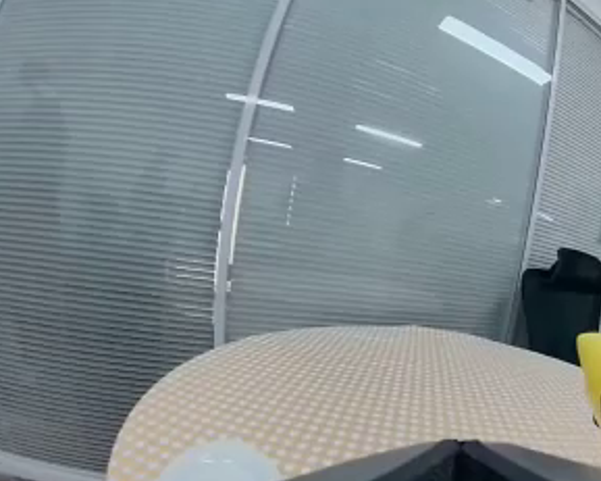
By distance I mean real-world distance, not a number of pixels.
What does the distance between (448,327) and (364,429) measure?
2.604ft

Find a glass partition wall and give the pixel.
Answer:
[236, 175]

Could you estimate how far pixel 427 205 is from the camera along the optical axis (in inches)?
39.73

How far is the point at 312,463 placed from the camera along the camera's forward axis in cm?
31.8

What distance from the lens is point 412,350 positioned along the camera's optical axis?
708mm

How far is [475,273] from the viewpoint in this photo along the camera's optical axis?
102.5 centimetres

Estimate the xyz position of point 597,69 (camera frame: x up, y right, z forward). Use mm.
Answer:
(941, 1305, 1000)

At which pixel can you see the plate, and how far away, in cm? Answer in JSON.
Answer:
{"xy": [211, 477], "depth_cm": 27.7}

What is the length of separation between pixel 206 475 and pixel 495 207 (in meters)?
1.15

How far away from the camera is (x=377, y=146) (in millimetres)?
996

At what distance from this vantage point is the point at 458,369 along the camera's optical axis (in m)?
0.58

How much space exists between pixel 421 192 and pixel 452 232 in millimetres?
182

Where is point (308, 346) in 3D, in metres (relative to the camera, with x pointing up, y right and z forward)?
(-0.237, 0.009, 0.713)

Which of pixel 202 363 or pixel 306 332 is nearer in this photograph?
pixel 202 363

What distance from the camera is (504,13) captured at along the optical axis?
0.98 metres

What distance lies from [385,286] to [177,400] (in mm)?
734

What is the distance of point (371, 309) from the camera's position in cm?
101.7

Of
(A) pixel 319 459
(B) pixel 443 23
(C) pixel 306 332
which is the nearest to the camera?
(A) pixel 319 459

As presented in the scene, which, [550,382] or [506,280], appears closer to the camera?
[550,382]
